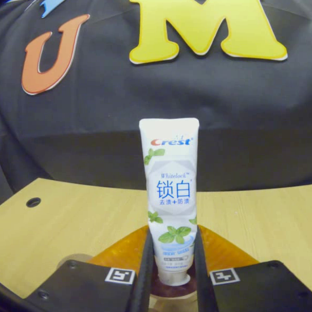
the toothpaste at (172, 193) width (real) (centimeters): 3
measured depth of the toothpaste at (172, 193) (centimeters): 11
